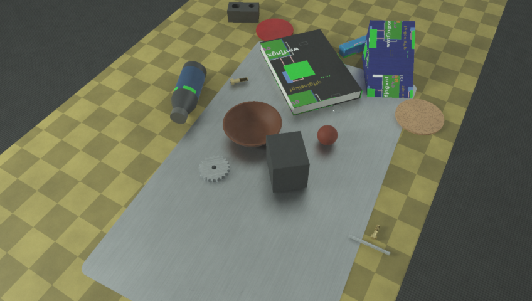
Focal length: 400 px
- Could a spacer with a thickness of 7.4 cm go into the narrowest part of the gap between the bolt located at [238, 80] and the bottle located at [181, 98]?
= no
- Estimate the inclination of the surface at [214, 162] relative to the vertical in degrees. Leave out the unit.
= 90
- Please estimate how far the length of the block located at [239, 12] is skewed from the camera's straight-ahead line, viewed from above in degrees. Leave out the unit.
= 86
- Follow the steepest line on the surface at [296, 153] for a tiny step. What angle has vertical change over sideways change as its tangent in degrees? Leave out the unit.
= 0
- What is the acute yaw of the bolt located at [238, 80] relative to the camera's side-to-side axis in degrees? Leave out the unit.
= 14
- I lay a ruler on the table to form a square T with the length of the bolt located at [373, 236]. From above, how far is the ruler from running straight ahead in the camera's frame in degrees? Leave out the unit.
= 61
